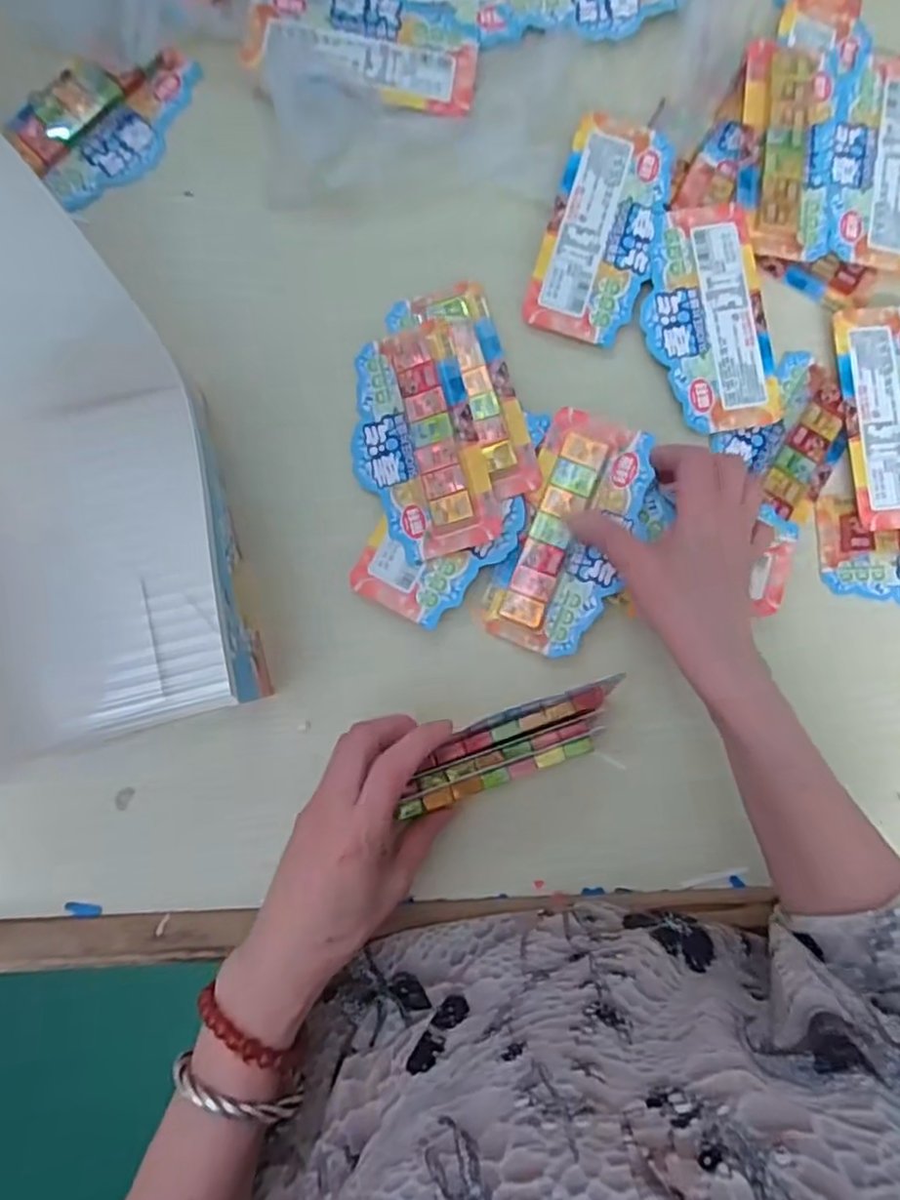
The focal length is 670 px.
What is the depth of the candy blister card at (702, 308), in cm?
43.4
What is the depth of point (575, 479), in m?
0.403
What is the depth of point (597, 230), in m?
0.430
